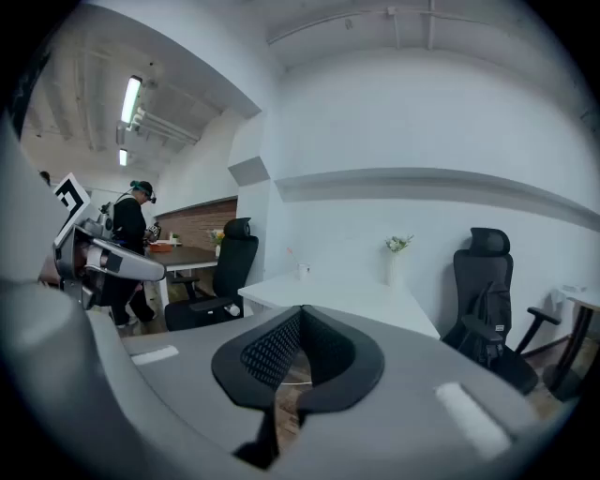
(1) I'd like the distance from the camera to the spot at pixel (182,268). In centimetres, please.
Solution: The distance from the camera to the spot at pixel (182,268) comes out to 99.2 cm.
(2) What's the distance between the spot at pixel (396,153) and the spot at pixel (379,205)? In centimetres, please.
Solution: The direct distance between the spot at pixel (396,153) and the spot at pixel (379,205) works out to 35.4 cm.
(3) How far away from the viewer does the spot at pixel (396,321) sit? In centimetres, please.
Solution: The spot at pixel (396,321) lies at roughly 39.5 cm from the camera.
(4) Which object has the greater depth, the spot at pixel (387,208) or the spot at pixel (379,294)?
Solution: Between the spot at pixel (387,208) and the spot at pixel (379,294), the more distant from the lens is the spot at pixel (387,208).
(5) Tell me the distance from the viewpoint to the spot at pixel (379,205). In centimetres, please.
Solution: From the look of it, the spot at pixel (379,205) is 87.8 cm from the camera.
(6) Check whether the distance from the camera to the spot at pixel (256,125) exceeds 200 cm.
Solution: nope
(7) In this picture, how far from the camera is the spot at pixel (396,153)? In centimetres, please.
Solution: The image puts the spot at pixel (396,153) at a depth of 69.2 cm.
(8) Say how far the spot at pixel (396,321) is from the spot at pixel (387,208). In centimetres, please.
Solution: The spot at pixel (387,208) lies at a distance from the spot at pixel (396,321) of about 71.1 cm.
